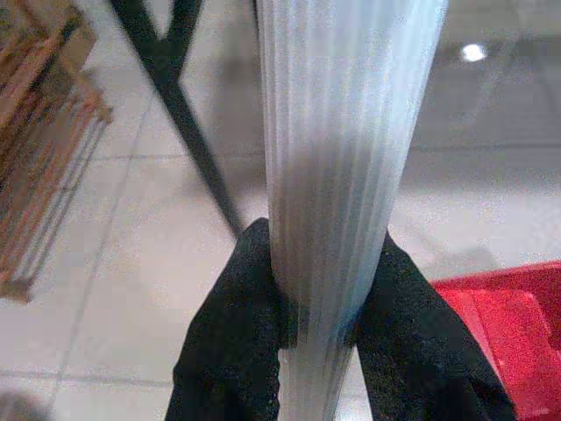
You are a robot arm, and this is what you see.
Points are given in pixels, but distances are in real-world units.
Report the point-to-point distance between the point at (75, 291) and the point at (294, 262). 910 millimeters
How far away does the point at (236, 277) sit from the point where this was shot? 71 millimeters
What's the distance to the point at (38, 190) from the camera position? 904 millimeters
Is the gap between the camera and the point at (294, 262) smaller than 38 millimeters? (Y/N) N
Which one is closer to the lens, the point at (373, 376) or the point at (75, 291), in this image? the point at (373, 376)
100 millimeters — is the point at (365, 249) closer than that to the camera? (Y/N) Y
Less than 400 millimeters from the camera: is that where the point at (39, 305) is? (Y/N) N
